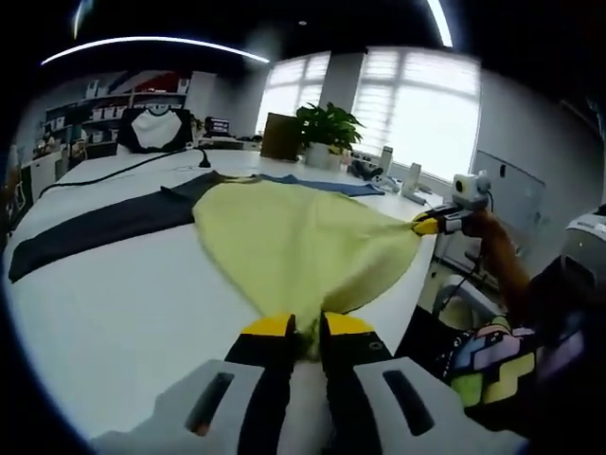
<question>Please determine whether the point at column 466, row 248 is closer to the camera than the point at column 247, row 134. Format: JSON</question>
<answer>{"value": true}</answer>
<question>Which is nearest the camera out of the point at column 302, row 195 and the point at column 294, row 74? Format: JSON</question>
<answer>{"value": "point at column 302, row 195"}</answer>
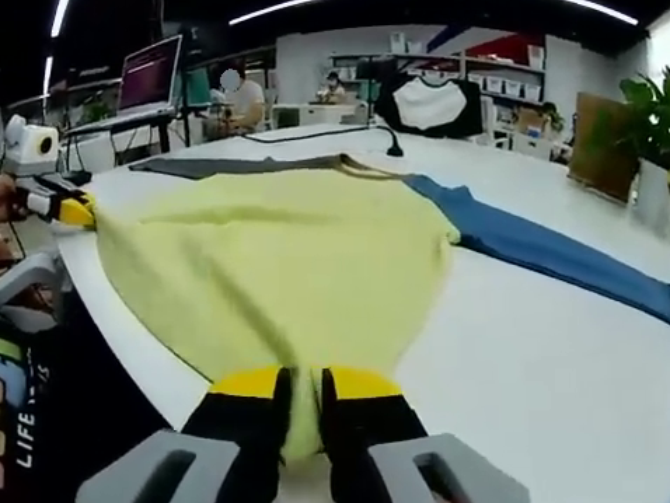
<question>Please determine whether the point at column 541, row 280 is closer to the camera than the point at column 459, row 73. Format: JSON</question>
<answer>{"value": true}</answer>
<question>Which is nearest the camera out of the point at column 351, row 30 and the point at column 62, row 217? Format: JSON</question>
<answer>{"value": "point at column 62, row 217"}</answer>
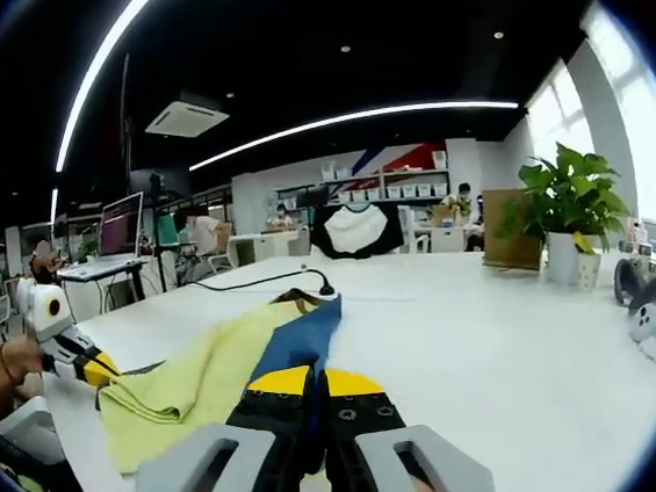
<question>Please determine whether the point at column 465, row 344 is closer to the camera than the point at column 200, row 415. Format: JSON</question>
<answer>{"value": false}</answer>
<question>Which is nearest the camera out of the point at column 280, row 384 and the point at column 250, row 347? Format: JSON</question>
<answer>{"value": "point at column 280, row 384"}</answer>
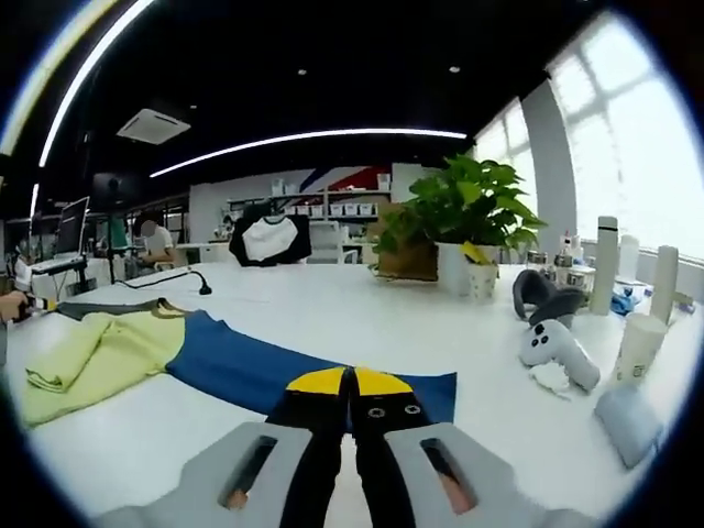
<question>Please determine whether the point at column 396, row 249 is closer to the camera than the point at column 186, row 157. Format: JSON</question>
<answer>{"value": true}</answer>
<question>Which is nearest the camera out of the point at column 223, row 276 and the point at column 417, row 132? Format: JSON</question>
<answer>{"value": "point at column 223, row 276"}</answer>
